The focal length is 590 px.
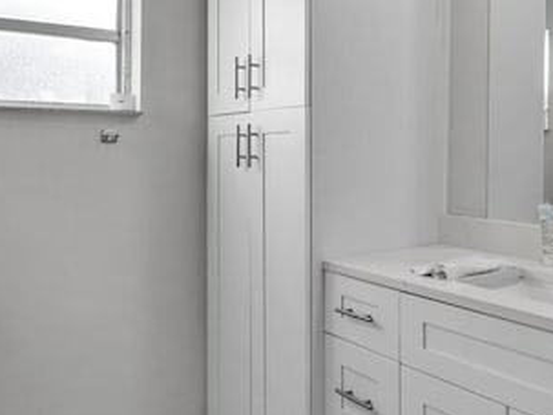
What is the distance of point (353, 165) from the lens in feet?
6.43

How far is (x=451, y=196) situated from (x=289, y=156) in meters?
0.68

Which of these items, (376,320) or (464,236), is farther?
(464,236)

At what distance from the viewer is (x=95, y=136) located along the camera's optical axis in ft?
6.98

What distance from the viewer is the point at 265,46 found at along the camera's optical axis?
200 cm

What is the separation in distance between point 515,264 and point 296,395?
2.63 feet

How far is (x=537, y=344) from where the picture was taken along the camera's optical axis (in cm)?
134

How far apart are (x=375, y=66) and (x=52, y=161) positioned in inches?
45.7

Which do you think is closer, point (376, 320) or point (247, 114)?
point (376, 320)

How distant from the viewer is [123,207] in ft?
7.24

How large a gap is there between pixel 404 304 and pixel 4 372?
135 centimetres

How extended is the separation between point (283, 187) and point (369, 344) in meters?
0.56

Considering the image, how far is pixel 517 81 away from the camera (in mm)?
2007

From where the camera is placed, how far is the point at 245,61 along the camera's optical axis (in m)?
2.10

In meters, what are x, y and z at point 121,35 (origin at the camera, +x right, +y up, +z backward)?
(-0.61, 0.68, -2.30)

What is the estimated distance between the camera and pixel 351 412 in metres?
1.83

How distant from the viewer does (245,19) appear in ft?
6.87

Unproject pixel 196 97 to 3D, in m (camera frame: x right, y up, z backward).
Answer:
(-0.32, 0.44, -2.35)

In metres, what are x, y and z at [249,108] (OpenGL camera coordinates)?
(-0.10, 0.35, -2.09)

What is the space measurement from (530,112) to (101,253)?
61.8 inches
